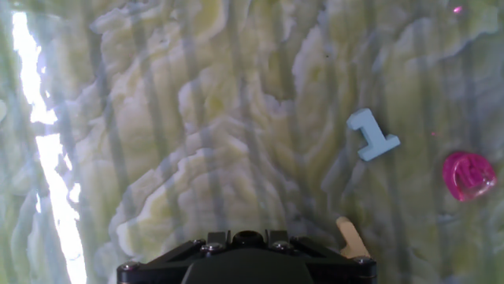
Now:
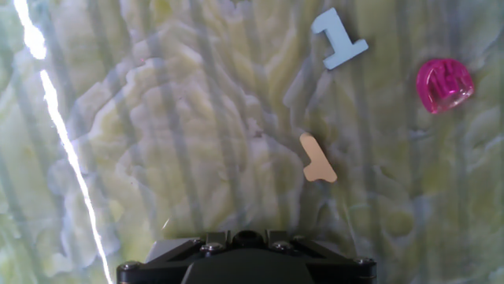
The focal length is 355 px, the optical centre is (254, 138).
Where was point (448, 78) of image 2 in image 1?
[472, 170]
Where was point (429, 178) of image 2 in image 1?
[458, 260]
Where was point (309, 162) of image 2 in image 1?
[345, 244]
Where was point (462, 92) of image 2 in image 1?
[486, 182]
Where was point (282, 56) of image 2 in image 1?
[320, 147]
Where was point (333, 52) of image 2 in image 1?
[367, 144]
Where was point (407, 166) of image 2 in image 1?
[437, 248]
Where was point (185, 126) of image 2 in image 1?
[229, 210]
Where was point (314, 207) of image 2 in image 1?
out of view
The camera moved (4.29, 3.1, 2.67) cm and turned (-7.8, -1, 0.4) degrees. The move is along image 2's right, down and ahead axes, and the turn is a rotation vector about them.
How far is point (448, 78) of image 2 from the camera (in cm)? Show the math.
Match in image 1: (472, 170)
Lens distortion: small
Corrected for the turn = (472, 170) rotated by (7.8, 1, -0.4) degrees = (480, 120)
Disparity in y = 120 - 78 = 42 px
Pixels from centre = 120 - 138 = -18 px
Depth = (focal length * move down - pixels from centre * move ahead) / disparity = (355 * 3.1 - (-18) * 2.67) / 42 = (1100.5 - (-48.06)) / 42 = 1148.56 / 42 = 27.3 cm
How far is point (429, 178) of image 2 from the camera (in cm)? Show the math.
Match in image 1: (458, 260)
Lens distortion: small
Corrected for the turn = (458, 260) rotated by (7.8, 1, -0.4) degrees = (459, 208)
Disparity in x = 459 - 429 = 30 px
Pixels from centre = 459 - 254 = 205 px
Depth = (focal length * move right - pixels from centre * move ahead) / disparity = (355 * 4.29 - 205 * 2.67) / 30 = (1522.95 - 547.35) / 30 = 975.6 / 30 = 32.5 cm
